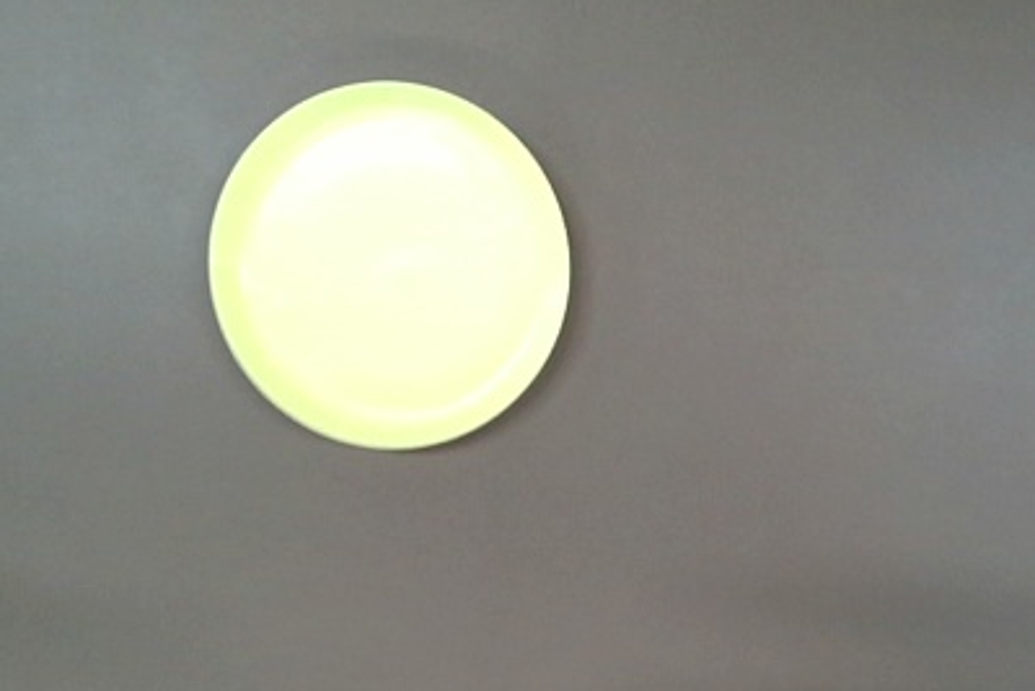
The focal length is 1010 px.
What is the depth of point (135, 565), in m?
0.548
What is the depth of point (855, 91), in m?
0.519
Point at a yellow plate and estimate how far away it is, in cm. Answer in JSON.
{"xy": [392, 260], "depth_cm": 52.7}
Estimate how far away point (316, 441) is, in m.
0.541
